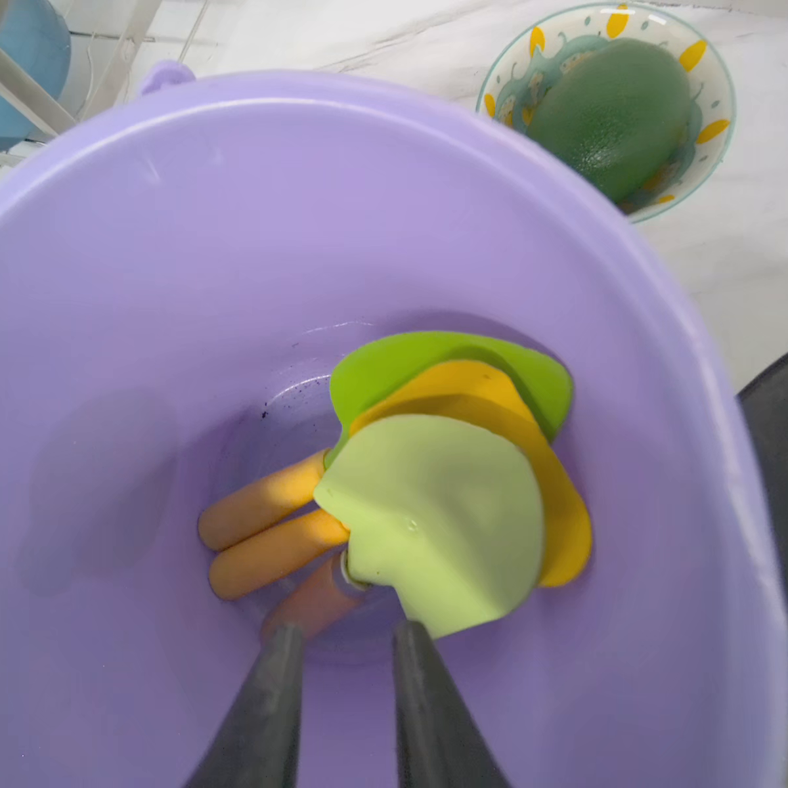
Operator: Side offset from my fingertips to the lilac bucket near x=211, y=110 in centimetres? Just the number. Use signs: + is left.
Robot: 3.4
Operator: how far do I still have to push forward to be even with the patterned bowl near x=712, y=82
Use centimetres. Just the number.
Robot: 19.9
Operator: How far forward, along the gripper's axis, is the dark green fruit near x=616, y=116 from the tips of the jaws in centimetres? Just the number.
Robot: 18.0
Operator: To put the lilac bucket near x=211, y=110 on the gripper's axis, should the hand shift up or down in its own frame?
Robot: up
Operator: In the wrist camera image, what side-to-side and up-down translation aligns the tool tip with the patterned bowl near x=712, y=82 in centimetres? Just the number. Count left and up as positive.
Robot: [-18.0, 11.9]
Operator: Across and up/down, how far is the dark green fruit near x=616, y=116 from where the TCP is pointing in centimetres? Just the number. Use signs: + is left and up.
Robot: [-12.6, 10.5]
